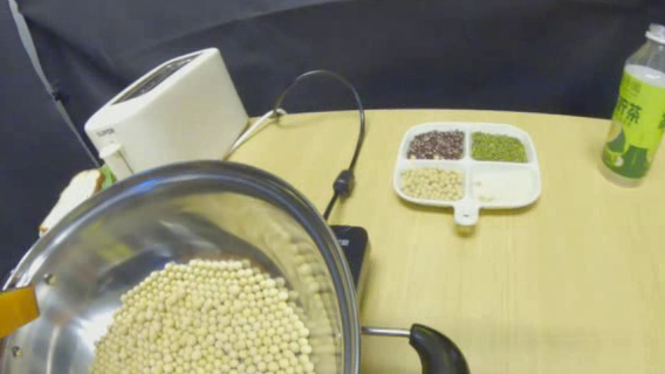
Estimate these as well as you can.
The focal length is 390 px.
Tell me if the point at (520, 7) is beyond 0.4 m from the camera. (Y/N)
Y.
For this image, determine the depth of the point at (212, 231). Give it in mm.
252 mm.
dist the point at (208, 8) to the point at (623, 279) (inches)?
29.7 in.
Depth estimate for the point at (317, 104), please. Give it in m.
0.682 m.
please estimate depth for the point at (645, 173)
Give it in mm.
318 mm.
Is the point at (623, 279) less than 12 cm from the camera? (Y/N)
N.
